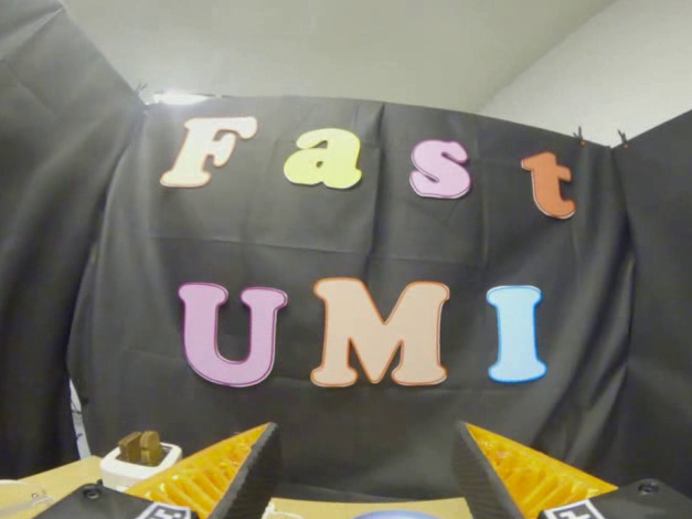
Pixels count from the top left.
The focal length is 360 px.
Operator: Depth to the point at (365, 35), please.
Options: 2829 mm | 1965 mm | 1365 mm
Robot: 1965 mm
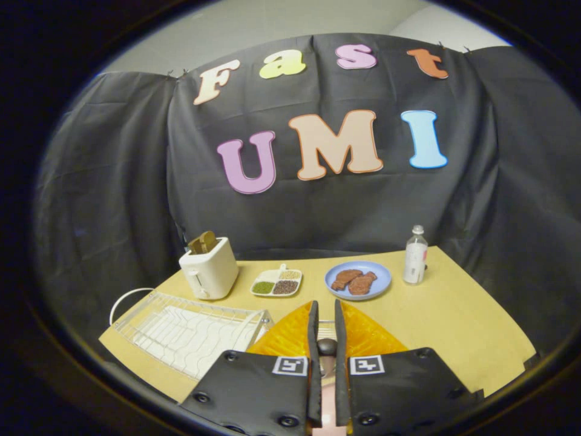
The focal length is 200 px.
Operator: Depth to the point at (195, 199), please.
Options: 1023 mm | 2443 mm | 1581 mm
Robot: 1023 mm
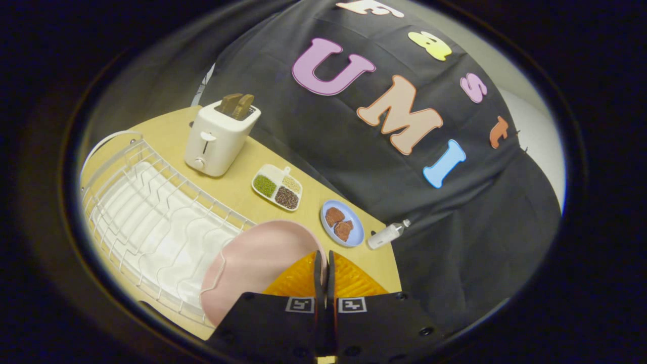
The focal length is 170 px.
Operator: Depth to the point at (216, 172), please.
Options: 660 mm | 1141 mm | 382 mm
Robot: 382 mm
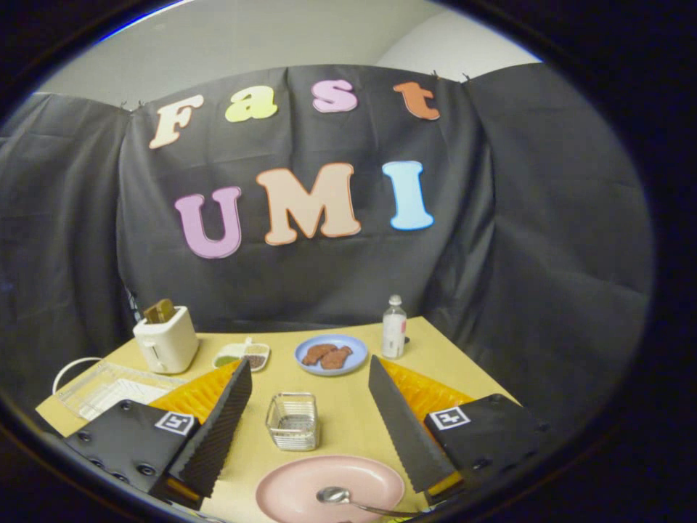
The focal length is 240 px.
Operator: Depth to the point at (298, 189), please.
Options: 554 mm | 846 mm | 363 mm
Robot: 846 mm
